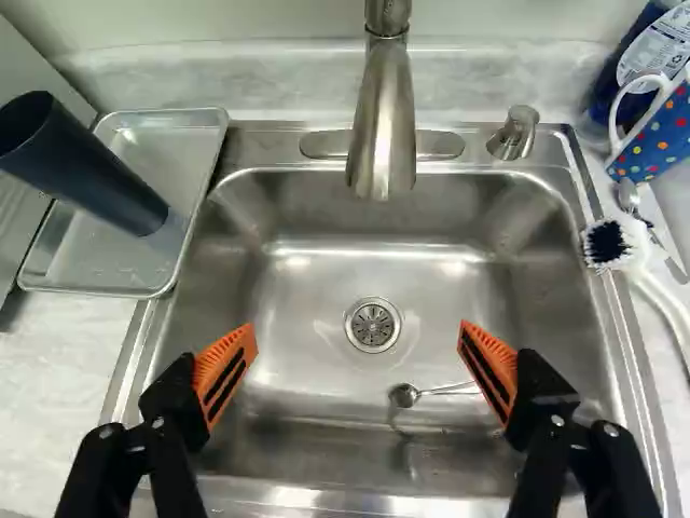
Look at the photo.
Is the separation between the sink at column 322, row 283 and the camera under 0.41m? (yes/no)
No

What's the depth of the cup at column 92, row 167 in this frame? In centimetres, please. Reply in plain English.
Along the camera's viewing axis, the cup at column 92, row 167 is 26.7cm out.

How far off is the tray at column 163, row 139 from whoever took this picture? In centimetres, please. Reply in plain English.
From the lens, the tray at column 163, row 139 is about 44.0cm away.

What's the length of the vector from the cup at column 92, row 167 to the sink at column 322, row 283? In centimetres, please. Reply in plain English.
Measured in 3D, the distance from the cup at column 92, row 167 to the sink at column 322, row 283 is 38.5cm.

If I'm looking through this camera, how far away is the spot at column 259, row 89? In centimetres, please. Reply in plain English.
The range from the camera to the spot at column 259, row 89 is 41.5cm.

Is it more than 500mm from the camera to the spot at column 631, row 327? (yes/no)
No

